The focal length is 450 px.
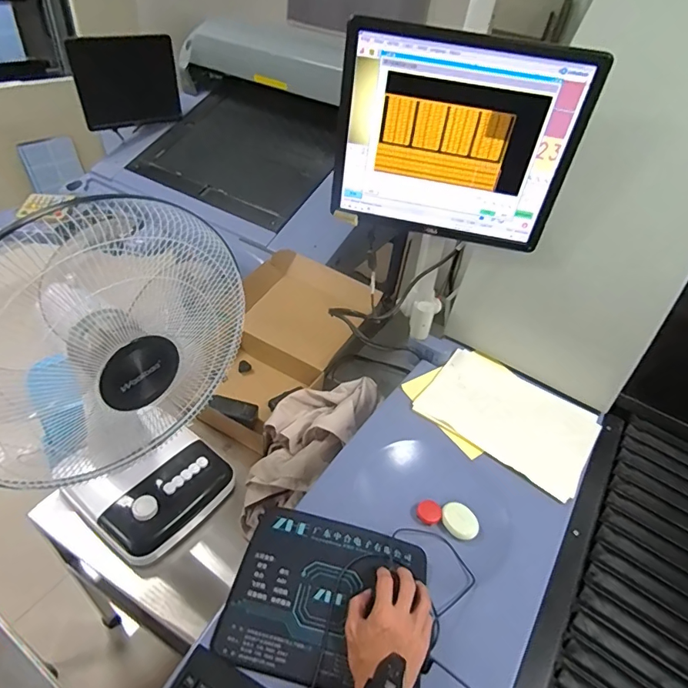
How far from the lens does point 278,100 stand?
1822 millimetres

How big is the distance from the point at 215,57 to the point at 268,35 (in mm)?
241

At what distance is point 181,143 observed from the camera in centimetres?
181.0

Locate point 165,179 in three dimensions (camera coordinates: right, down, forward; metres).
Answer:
(-0.671, -0.619, 1.710)

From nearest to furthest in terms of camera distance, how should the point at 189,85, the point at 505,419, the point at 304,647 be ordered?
the point at 304,647 → the point at 505,419 → the point at 189,85

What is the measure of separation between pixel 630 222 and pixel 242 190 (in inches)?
52.38

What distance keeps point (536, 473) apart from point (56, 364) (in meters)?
0.802

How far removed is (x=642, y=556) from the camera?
702 mm

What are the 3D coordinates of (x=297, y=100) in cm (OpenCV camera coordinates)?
(-18.5, -96.6, 180.2)

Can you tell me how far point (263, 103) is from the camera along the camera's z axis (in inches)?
72.89

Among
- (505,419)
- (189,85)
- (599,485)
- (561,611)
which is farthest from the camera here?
(189,85)

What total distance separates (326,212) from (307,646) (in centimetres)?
129.2

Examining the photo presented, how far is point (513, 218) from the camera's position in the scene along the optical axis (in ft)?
2.539

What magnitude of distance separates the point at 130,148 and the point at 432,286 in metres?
1.599

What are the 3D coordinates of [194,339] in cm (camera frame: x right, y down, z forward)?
(-28.6, -0.8, 86.8)

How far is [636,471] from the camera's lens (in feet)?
2.715

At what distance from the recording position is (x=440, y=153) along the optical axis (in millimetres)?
739

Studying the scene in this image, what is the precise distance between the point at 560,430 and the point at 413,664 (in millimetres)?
528

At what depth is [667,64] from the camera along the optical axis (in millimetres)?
781

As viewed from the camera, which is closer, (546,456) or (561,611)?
(561,611)

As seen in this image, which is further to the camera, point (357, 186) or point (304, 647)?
point (357, 186)

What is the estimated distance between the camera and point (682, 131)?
762mm

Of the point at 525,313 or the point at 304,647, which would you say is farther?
the point at 525,313
